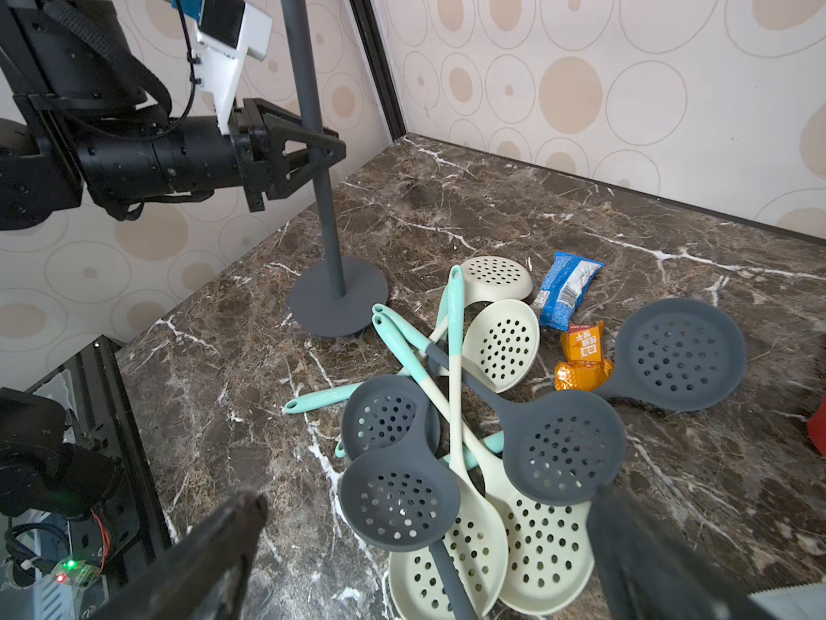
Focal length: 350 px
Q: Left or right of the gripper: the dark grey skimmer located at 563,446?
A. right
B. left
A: A
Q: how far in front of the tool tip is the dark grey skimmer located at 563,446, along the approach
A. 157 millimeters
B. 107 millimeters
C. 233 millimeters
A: A
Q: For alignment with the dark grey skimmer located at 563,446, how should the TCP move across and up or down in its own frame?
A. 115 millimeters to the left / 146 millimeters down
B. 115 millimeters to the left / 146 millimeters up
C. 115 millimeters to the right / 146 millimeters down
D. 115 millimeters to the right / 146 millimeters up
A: C
